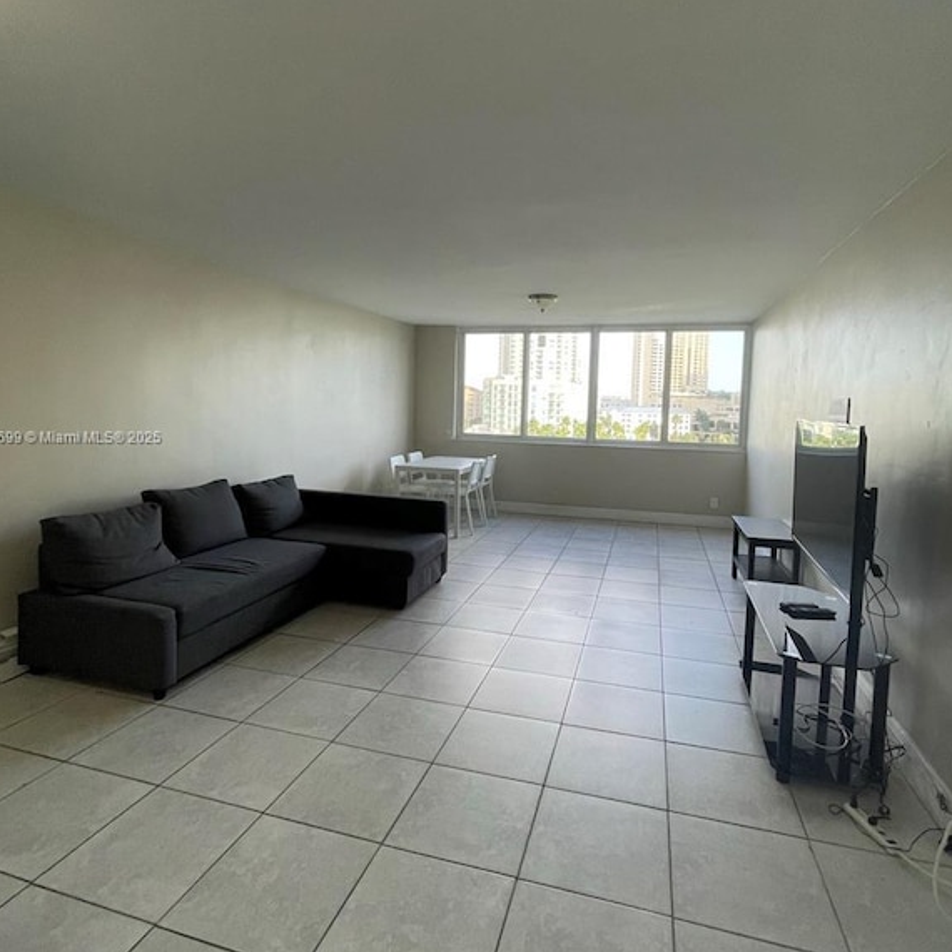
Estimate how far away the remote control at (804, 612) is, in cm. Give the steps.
Edge pixels: (780, 610), (836, 613)
True span across the view ≈ 24.4 cm
Span in the image = √((836 − 780)² + (613 − 610)²) = 56 px
Focal length ≈ 570 px
Distance = focal length × true span ÷ span in the image = 570 × 24.4 ÷ 56 = 248.4 cm
